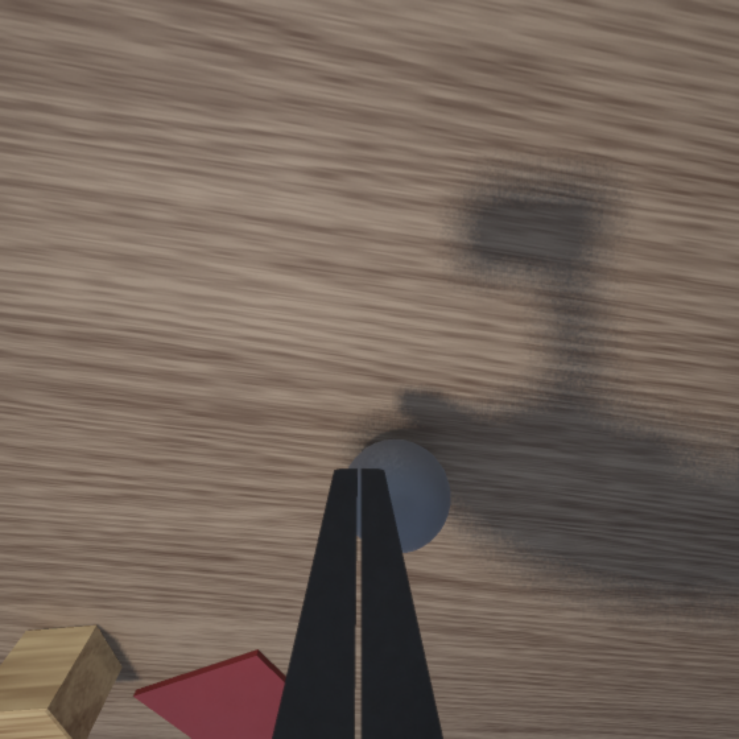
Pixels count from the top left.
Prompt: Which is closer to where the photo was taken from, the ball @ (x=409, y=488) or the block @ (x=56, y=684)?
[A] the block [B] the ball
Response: B

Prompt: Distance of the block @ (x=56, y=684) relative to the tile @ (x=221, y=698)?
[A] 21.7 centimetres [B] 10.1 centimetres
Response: B

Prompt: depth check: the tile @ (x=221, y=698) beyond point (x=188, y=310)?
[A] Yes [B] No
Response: A

